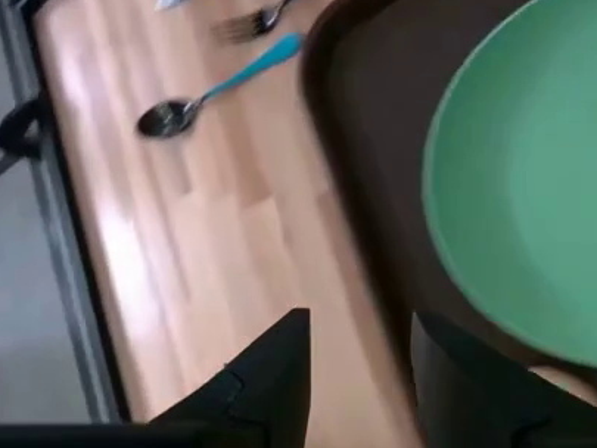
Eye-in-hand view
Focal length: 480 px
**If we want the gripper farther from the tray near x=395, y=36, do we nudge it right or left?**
left

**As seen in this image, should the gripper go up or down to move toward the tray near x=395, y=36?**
up

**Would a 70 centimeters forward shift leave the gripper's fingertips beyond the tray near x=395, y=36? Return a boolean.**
true

